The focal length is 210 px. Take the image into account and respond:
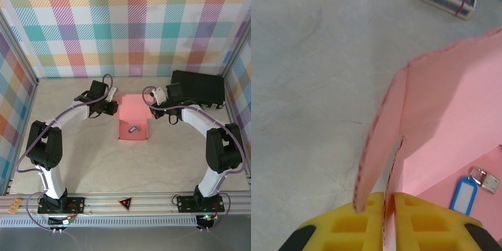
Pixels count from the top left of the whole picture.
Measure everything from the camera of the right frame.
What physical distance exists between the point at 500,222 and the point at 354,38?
263mm

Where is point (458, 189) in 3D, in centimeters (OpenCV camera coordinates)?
(8.7, 6.8, 21.2)

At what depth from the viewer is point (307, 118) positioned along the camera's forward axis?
0.211 meters

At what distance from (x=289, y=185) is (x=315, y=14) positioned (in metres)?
0.189

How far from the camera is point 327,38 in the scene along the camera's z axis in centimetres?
23.4

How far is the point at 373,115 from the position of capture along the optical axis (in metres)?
0.223

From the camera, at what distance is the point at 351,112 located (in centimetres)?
21.9

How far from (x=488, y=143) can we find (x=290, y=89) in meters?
0.206

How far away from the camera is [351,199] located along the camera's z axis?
0.201 meters

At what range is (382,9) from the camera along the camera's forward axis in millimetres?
254

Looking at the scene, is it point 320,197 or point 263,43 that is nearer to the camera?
point 320,197

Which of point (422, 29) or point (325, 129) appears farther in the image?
point (422, 29)

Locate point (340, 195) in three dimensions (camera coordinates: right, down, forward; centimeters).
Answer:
(-3.5, 6.8, 20.0)

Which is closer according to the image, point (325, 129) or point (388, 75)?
point (325, 129)

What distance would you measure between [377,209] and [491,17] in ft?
1.054

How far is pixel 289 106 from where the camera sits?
211 mm

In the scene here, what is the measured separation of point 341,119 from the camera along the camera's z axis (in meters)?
0.216
